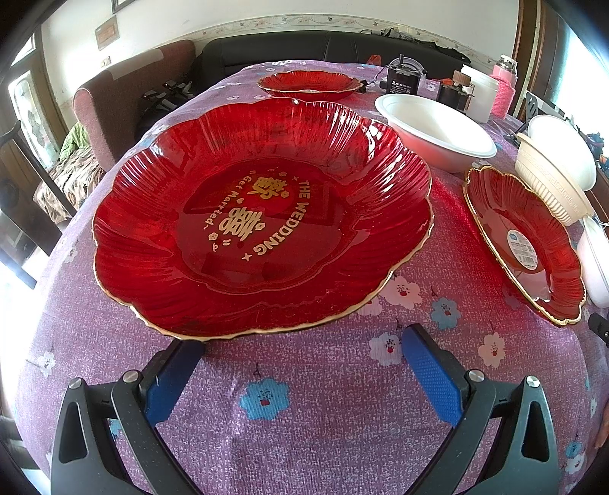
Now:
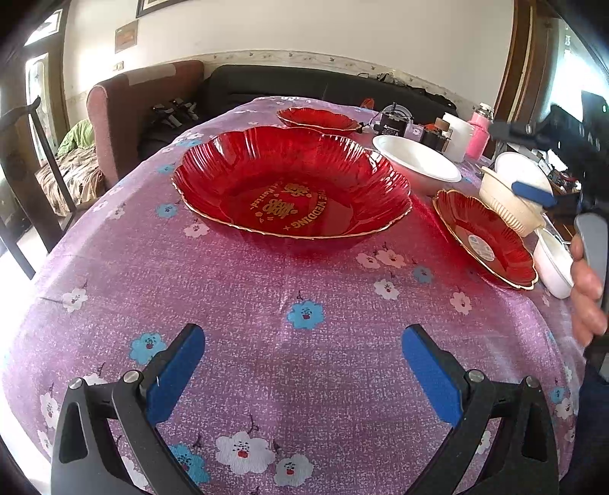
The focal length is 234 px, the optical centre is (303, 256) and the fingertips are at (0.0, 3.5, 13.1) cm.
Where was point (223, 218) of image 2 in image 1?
[161, 255]
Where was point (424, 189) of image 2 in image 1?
[449, 167]
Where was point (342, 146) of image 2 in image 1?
[330, 117]
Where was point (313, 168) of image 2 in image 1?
[294, 150]
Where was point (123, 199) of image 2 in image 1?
[78, 233]
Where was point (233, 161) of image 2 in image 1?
[181, 162]
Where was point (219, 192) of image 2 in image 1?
[162, 210]
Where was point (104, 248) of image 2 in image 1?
[62, 302]
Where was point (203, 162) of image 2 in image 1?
[138, 174]
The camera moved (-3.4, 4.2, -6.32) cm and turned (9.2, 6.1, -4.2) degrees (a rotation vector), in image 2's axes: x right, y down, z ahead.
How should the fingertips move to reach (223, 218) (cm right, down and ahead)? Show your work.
Same point in image 1: (161, 255)
Lens distortion: too large to triangulate
Depth ≈ 18.4 cm
Right of the camera ≈ -6.6 cm
Down from the camera ≈ -3.1 cm
From the fingertips = (right, down, depth) - fingertips = (-6.6, -3.1, 18.4) - (0.0, 3.5, 13.1) = (-6.6, -6.6, 5.3) cm
If I closed now, would that point be between the fingertips? no
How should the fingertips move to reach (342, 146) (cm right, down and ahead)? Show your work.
Same point in image 1: (330, 117)
Lens distortion: large, but it mostly cancels out here
Without the rotation = (330, 117) rotated by (-9.2, -6.1, 4.2) degrees = (312, 166)
Shift in x = 312 - 342 = -30 px
Pixels from centre = 312 - 303 = 9 px
Depth = (focal length × move right - pixels from centre × move ahead) / shift = (234 × (-3.4) - 9 × (-6.32)) / (-30) = (-795.6 - (-56.88)) / (-30) = -738.72 / (-30) = 24.6 cm
Right of the camera ≈ 4.5 cm
Down from the camera ≈ -12.8 cm
From the fingertips = (right, down, depth) - fingertips = (4.5, -12.8, 24.6) - (0.0, 3.5, 13.1) = (4.5, -16.3, 11.5) cm
If I closed now, would that point be between the fingertips? no
